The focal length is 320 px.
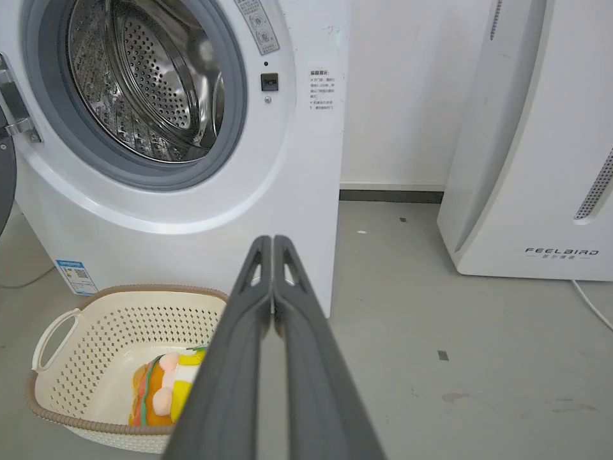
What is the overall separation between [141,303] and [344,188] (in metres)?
0.71

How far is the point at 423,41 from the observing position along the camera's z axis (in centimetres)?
79.9

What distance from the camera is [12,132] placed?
426mm

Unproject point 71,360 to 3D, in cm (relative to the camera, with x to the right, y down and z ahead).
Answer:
(-39.1, 22.0, 47.3)

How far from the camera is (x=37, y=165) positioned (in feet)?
1.58

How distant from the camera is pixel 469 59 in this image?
817 mm

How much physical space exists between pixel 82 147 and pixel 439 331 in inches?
29.47

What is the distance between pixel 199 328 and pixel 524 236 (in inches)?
26.73

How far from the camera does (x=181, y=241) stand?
1.801 feet

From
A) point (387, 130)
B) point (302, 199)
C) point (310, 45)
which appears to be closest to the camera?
point (310, 45)

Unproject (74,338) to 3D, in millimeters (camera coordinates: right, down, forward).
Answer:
(-393, 185, 483)

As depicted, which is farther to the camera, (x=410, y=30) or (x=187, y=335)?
(x=410, y=30)

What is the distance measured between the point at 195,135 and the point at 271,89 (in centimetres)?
50.7

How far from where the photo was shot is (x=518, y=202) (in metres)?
0.64

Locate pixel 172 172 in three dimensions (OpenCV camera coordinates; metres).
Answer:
(-0.224, -0.096, 0.498)

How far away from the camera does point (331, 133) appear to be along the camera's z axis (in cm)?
41.7

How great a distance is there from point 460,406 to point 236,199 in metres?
0.51

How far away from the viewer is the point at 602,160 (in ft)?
1.87

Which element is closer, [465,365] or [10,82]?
[10,82]

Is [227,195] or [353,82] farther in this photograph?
[353,82]

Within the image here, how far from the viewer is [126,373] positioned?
0.56 metres

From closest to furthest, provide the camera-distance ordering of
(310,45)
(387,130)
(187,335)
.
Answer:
(310,45) → (187,335) → (387,130)

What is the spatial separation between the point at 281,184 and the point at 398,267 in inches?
18.48
